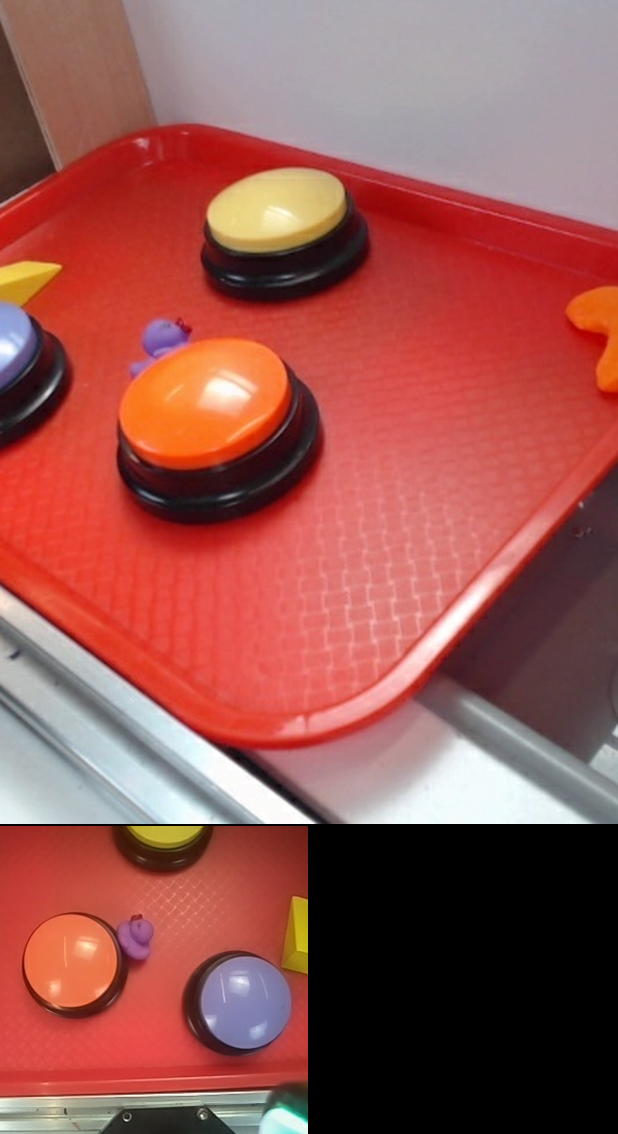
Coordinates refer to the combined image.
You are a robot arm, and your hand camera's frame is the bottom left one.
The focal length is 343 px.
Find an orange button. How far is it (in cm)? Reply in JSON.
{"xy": [74, 965], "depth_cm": 25.5}
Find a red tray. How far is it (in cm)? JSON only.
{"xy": [10, 1052], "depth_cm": 28.3}
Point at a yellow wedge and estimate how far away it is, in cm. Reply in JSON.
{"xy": [306, 935], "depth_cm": 28.0}
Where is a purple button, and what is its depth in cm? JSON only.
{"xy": [239, 1001], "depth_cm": 25.8}
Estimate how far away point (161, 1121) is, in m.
0.265
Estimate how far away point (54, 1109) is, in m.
0.276
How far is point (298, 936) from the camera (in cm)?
27.8
